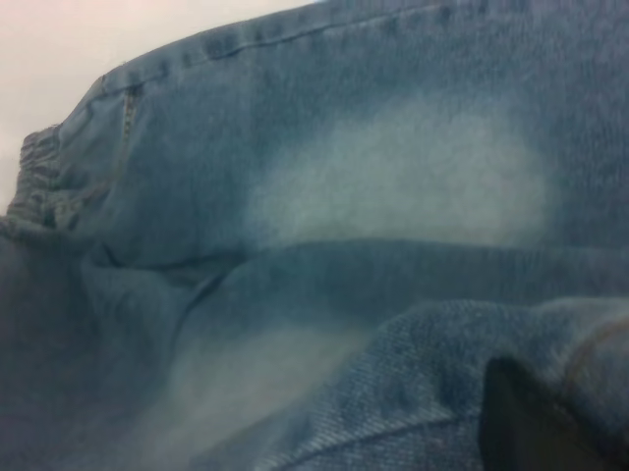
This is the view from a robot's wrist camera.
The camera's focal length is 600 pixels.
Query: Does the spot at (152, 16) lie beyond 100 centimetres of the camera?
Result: No.
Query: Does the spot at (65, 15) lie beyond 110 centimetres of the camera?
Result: No.
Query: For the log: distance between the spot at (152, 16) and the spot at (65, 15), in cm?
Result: Roughly 12.1 centimetres in a straight line.
